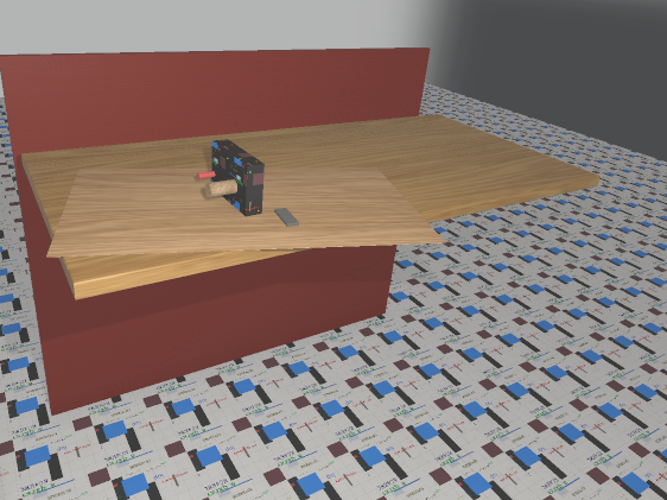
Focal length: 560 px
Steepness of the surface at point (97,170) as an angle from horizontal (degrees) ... 0
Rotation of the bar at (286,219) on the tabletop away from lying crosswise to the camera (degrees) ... 64
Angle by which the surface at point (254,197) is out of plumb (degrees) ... 0
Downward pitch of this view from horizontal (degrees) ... 28
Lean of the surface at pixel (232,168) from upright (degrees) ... 0
